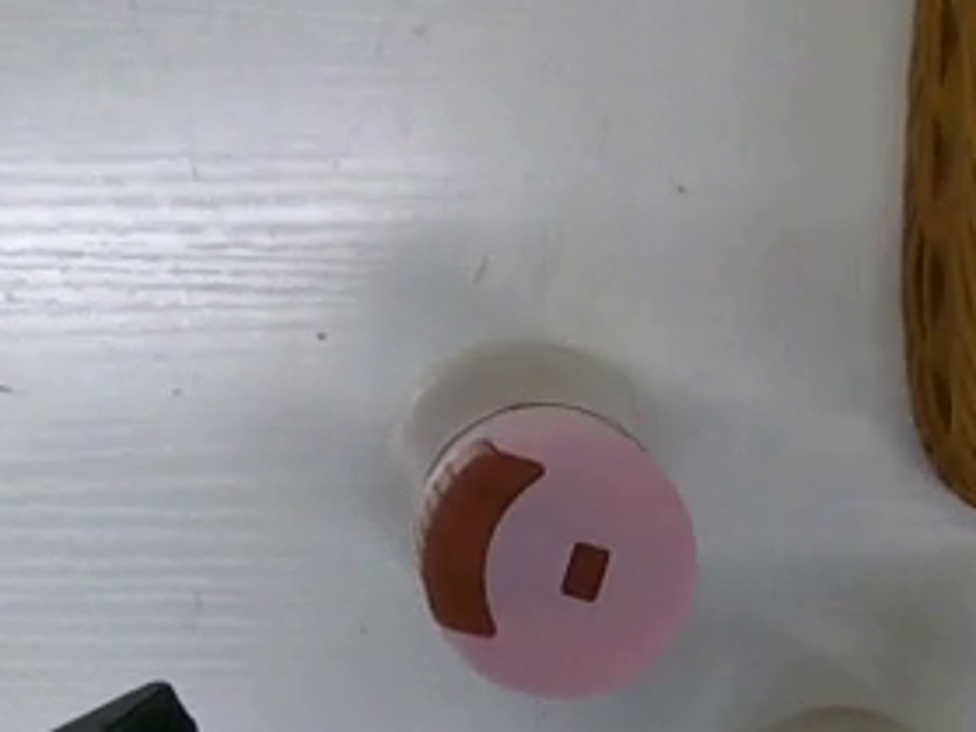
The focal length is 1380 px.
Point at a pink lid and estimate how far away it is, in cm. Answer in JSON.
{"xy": [554, 544], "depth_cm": 23.0}
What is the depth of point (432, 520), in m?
0.232
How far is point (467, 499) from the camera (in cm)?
22.8
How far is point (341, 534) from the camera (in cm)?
32.9
